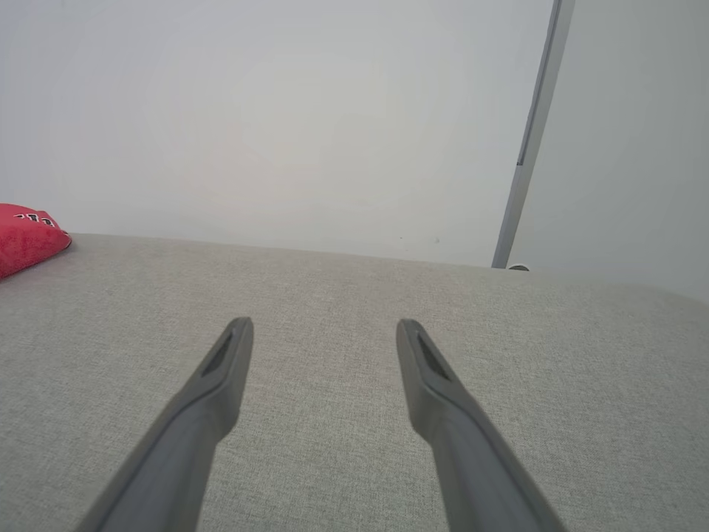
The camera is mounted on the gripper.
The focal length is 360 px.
* **camera-to-point (60, 484) distance:** 8 inches
* **point (678, 120) distance from lens:** 21 inches
* **point (587, 457) observed depth:** 9 inches
* **point (501, 24) depth (from camera):** 19 inches
* **point (186, 204) depth estimate:** 26 inches
* **nearest pick (point (570, 372), point (439, 252)):** point (570, 372)
* **line length point (186, 204) to point (570, 372):** 25 inches
